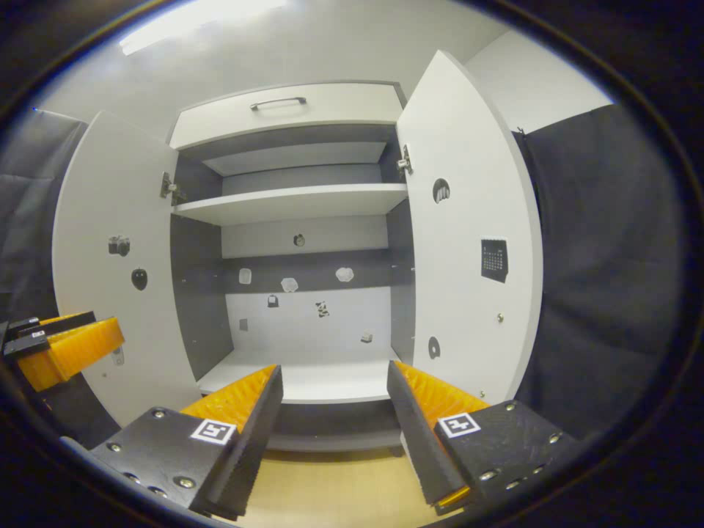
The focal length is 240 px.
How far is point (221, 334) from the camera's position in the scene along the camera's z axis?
0.50 metres

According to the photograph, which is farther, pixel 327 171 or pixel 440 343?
pixel 327 171

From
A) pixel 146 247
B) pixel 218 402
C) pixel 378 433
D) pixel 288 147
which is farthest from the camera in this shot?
pixel 378 433

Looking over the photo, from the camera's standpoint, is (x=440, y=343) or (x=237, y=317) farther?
(x=237, y=317)

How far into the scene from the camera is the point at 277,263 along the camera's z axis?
0.56 metres

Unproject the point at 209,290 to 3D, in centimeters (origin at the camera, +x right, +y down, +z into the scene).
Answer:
(-33.1, 7.0, 47.3)

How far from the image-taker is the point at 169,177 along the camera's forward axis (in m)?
0.31

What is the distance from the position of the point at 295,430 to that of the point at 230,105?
896 millimetres

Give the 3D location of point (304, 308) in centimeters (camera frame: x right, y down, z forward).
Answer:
(-11.7, 12.6, 56.9)

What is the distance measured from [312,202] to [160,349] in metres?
0.40

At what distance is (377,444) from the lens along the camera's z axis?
0.46 metres

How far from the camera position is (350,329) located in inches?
22.92

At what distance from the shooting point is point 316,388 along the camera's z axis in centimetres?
43.1

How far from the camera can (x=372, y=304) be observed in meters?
0.59

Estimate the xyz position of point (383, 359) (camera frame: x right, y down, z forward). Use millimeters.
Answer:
(84, 273, 548)

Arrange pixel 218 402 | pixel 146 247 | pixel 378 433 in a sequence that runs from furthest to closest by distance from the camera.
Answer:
pixel 378 433 → pixel 146 247 → pixel 218 402

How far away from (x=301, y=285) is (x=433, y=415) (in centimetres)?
51.9

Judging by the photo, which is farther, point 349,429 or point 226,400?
point 349,429

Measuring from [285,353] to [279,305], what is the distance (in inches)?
5.96

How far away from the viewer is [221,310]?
518 millimetres

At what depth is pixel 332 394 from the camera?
40.6 cm

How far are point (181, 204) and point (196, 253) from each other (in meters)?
0.13

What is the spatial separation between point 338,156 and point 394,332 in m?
0.51
